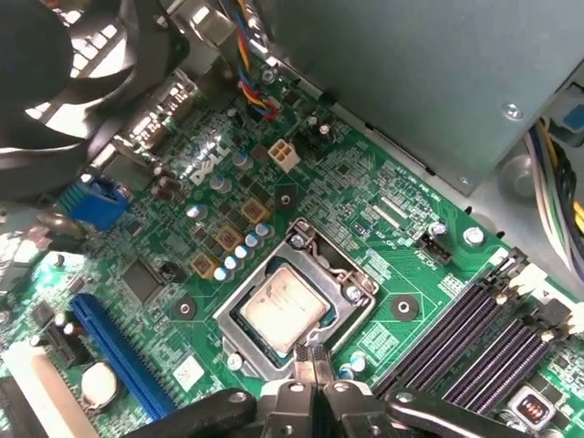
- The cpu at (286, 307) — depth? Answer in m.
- That's 0.165 m.
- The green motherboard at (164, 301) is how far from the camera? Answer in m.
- 0.186 m or so.
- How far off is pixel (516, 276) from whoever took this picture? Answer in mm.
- Pixel (516, 276) sits about 141 mm away.
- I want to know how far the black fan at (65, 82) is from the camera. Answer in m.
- It's about 0.122 m away.
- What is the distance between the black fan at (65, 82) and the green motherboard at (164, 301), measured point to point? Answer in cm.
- Just about 11.0 cm.
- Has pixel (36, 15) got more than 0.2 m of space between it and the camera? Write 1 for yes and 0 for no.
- 0
